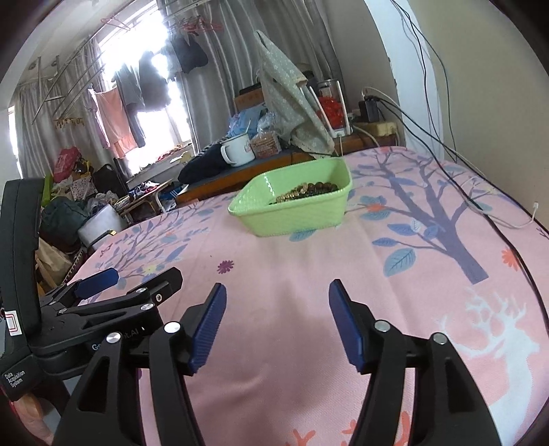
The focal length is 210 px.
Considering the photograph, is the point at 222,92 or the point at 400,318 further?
the point at 222,92

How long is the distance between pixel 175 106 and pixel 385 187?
2.12 m

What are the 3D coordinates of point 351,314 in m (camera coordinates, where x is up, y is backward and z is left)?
(-0.036, -0.084, -0.033)

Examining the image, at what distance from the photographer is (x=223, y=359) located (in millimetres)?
157

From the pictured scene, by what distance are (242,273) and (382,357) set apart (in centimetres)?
20.7

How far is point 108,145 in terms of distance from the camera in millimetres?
1312

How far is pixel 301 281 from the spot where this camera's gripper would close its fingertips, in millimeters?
83

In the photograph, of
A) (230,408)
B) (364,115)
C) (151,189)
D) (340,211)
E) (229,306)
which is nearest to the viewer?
(230,408)

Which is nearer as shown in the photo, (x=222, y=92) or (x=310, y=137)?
(x=310, y=137)

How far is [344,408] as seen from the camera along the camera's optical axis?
9.7 cm

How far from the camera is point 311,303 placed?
0.18m

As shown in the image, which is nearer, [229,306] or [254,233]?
[229,306]

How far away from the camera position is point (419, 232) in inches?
7.89

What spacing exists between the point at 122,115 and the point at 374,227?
6.596 ft

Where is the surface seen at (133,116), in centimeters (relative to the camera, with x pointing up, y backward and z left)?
(92.1, -117.9, 112.0)

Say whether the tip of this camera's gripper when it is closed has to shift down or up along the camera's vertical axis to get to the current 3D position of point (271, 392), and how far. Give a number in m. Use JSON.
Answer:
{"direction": "down", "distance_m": 0.081}

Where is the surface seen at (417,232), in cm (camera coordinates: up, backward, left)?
(0.1, -20.2, -16.2)

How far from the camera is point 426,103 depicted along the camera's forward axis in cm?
37.4

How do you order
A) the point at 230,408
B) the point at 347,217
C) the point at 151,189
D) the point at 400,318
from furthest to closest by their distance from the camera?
the point at 151,189
the point at 347,217
the point at 400,318
the point at 230,408

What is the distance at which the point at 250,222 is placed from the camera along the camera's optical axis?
11.03 inches

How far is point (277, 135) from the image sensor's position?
572 millimetres

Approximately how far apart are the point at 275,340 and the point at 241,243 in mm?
174

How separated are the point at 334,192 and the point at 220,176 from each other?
17.20 inches

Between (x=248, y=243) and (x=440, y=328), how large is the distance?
0.845 ft

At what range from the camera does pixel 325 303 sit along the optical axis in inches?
6.98

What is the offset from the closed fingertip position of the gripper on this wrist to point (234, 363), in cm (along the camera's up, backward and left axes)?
(-7.4, -2.3, 3.6)

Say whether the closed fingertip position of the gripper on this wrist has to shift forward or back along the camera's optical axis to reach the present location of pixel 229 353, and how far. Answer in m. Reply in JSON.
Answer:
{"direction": "forward", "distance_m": 0.032}
